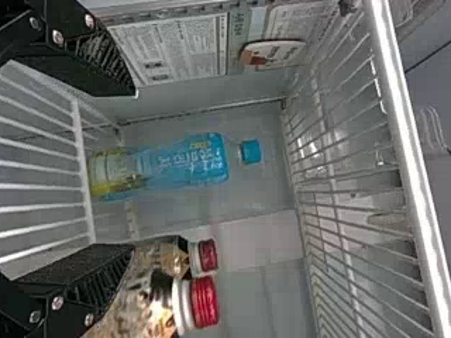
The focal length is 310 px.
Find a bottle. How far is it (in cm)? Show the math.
Location: (189, 164)
Opposite edges: (89, 178), (260, 150)
Apparent span = √((260 − 89)² + (178 − 150)²) = 173 px
Actual span ≈ 20.0 cm
Distance from the camera = focal length × actual span / apparent span = 310 × 20.0 / 173 = 35.8 cm
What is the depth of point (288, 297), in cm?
52.6
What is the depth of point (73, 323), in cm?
11.6
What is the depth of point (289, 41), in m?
0.315
